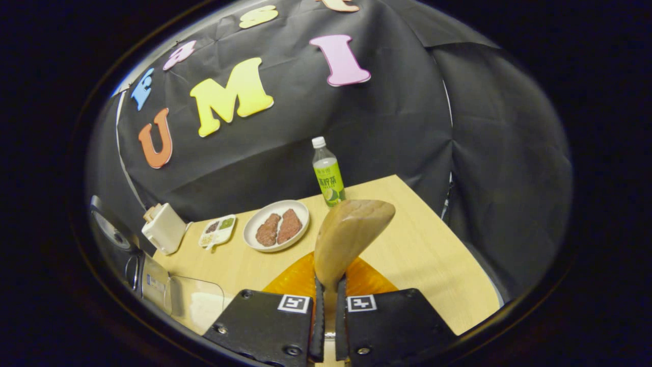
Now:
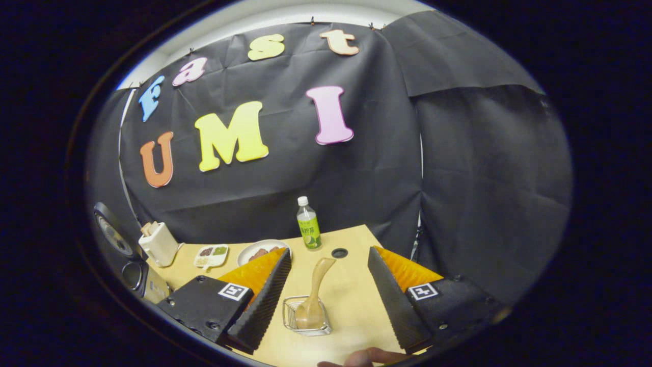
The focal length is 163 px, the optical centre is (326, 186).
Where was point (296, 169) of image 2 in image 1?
[308, 117]
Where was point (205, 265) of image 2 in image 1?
[210, 243]
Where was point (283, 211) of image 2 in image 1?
[298, 166]
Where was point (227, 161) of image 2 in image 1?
[228, 120]
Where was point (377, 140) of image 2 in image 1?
[397, 83]
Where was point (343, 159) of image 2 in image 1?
[361, 103]
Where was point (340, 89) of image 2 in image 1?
[347, 37]
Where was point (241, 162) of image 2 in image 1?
[243, 118]
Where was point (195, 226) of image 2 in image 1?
[201, 200]
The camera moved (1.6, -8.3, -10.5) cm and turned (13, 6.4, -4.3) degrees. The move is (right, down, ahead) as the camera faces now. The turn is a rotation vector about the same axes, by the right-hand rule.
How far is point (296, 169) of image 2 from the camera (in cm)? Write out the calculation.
In image 1: (308, 117)
Lens distortion: too large to triangulate
Depth by eye ≈ 68.5 cm
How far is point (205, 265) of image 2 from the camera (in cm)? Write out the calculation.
In image 1: (210, 243)
Lens distortion: too large to triangulate
Depth by eye ≈ 41.9 cm
